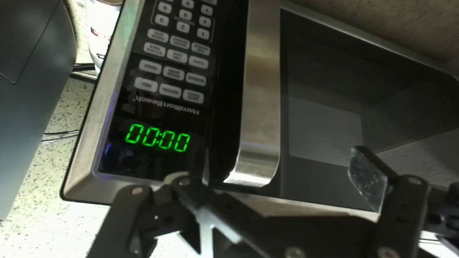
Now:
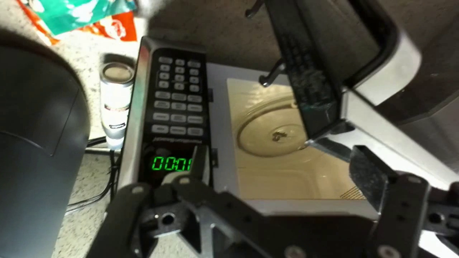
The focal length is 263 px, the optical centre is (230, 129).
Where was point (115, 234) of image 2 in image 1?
on the gripper
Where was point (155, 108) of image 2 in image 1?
[144, 53]
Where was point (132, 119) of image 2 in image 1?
[109, 64]
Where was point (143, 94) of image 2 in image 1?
[130, 29]
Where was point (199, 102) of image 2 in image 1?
[206, 55]
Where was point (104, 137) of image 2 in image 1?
[93, 64]
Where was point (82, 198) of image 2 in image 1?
[64, 127]
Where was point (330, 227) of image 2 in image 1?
on the gripper
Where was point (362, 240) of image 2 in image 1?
on the gripper
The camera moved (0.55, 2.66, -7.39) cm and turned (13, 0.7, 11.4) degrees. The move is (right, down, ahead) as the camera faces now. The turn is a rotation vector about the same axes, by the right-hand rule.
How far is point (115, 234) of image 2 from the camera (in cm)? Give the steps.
Match in image 1: it moves with the camera, so can't triangulate
Depth ~ 8.4 cm
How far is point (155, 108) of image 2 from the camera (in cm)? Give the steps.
Match in image 1: (144, 53)
Lens distortion: small
Corrected for the turn = (144, 53) rotated by (-13, -0.7, -11.4) degrees = (136, 132)
Shift in y = 132 - 108 = 24 px
Pixels from centre = 132 - 129 = 3 px
Depth = (focal length * move down - pixels from centre * move ahead) / shift = (263 * 2.66 - 3 * (-7.39)) / 24 = (699.58 - (-22.17)) / 24 = 721.75 / 24 = 30.1 cm
